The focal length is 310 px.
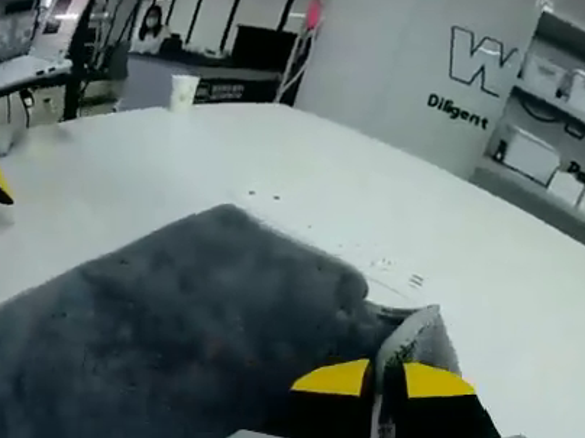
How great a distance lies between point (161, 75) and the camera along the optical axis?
207.0 centimetres

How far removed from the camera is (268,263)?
248 mm

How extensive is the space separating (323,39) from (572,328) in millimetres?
2793

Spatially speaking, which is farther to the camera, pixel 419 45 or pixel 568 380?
pixel 419 45

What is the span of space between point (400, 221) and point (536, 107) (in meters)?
2.253

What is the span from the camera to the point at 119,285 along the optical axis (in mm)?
199

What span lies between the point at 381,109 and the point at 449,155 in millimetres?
706

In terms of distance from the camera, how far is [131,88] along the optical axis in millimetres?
2381

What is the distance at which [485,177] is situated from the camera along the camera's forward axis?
1.943 metres

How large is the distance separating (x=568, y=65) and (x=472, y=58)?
2.644ft

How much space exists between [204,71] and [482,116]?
2.151 metres

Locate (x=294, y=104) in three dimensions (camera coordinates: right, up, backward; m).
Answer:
(-0.018, 1.078, -2.785)

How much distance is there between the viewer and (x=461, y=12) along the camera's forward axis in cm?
178.9

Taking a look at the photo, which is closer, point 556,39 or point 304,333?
point 304,333

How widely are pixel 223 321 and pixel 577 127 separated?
8.669 feet

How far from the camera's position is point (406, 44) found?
6.983ft

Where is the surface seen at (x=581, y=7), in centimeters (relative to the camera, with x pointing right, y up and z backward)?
(209.2, 177.4, -113.9)

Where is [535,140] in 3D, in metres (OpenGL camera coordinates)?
(1.536, 0.537, -1.486)

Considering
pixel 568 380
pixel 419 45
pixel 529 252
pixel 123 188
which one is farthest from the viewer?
pixel 419 45

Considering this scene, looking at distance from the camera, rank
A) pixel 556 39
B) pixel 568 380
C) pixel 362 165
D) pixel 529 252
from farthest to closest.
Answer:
pixel 556 39 > pixel 362 165 > pixel 529 252 > pixel 568 380

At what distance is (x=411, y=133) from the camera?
2.356 metres

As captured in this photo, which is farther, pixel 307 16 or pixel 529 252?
pixel 307 16

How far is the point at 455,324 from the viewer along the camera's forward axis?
24.6 centimetres
